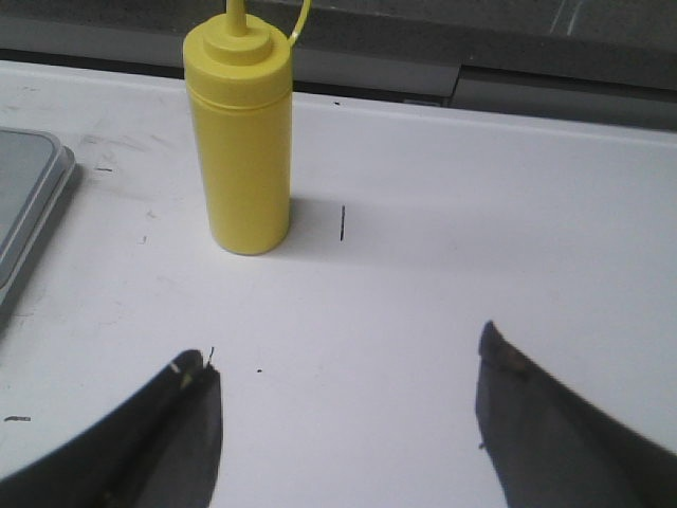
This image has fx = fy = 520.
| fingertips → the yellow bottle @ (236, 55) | 21.5 cm |
